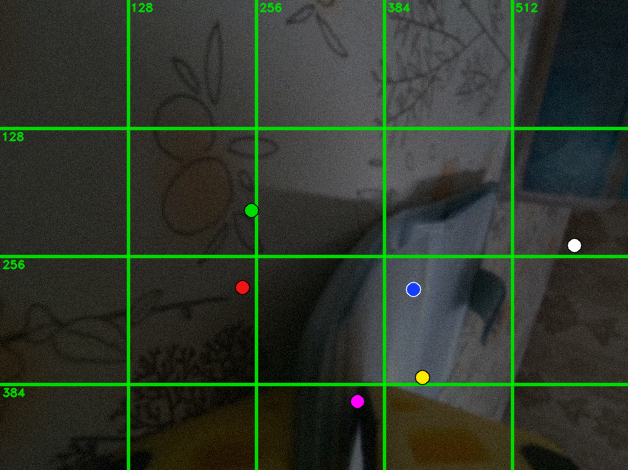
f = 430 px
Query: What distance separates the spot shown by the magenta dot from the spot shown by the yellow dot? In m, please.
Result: 0.078
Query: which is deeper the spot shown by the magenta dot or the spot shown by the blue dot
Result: spot shown by the blue dot
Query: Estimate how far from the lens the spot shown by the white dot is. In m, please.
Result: 0.667
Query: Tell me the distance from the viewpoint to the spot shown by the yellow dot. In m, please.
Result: 0.160
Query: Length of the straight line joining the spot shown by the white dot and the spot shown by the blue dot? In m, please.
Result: 0.664
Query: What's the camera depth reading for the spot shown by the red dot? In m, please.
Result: 0.077
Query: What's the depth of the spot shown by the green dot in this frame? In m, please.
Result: 0.074
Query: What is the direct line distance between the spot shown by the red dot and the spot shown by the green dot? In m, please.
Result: 0.014
